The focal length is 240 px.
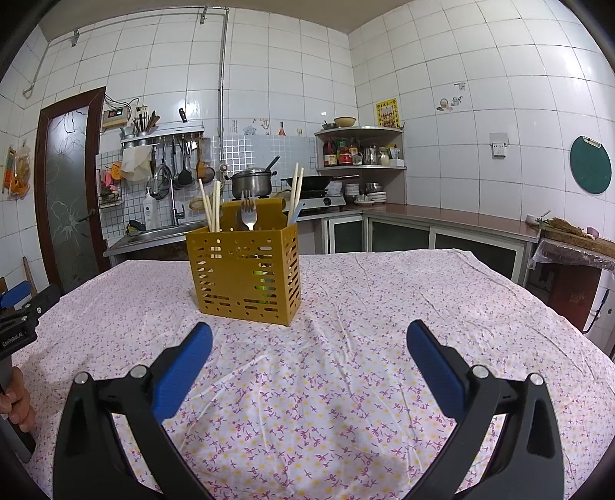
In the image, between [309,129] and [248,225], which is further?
[309,129]

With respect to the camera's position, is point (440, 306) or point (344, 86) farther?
point (344, 86)

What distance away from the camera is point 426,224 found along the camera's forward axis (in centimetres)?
114.3

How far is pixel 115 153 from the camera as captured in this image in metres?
1.097

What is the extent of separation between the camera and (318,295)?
0.390 meters

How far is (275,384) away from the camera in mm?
207

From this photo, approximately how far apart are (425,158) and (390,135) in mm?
379

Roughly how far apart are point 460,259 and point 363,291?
29.8 centimetres

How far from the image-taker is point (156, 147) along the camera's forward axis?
1216 millimetres

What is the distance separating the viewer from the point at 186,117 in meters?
1.316

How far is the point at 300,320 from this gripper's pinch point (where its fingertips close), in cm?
20.5

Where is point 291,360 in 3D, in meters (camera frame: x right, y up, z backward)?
(-0.018, -0.119, -0.242)

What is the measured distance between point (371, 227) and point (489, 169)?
37.84 inches

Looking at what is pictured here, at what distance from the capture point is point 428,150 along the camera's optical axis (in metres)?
1.552

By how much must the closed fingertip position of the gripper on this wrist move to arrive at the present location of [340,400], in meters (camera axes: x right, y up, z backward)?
(0.028, -0.097, -0.054)

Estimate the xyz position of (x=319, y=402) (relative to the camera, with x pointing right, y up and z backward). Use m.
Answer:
(0.010, -0.134, -0.182)

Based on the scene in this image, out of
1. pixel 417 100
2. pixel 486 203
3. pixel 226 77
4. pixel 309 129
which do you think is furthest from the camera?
pixel 309 129

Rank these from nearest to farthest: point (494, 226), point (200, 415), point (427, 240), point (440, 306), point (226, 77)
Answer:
point (200, 415)
point (440, 306)
point (494, 226)
point (427, 240)
point (226, 77)

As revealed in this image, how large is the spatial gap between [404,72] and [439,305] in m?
2.083

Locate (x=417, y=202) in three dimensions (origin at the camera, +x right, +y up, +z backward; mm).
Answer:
(894, 416, -1767)

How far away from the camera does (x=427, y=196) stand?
1.665m

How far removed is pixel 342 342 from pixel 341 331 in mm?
23

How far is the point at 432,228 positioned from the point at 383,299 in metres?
0.933

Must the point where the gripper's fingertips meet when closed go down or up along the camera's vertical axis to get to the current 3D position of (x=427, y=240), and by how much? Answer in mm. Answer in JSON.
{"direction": "up", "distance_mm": 101}

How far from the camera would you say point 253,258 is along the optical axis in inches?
11.71

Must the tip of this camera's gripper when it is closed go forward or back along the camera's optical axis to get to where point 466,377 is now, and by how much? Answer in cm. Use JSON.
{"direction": "back", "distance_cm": 7.3}

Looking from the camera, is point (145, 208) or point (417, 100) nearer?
point (145, 208)
